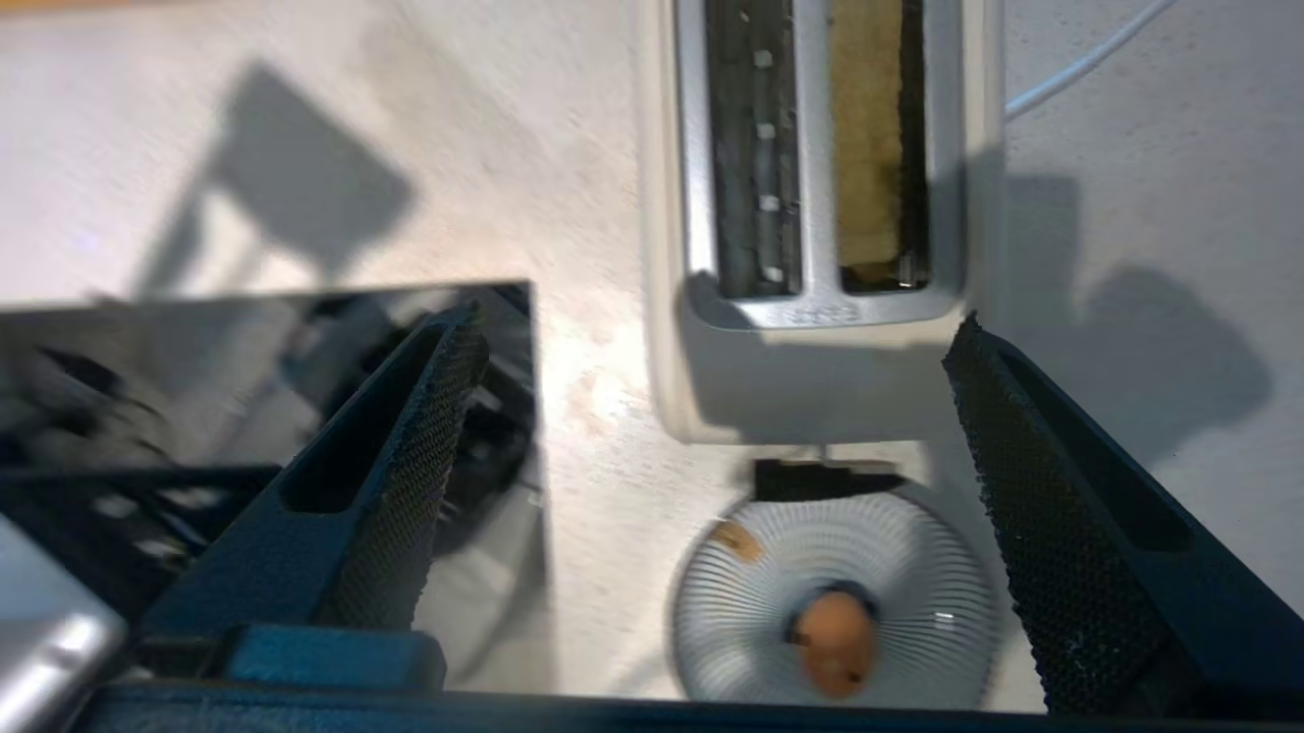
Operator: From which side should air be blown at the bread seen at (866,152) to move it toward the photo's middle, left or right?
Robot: right
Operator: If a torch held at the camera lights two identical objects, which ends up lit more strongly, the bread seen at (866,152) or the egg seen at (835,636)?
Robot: the bread
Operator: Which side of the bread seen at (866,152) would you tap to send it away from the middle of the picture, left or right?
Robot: left
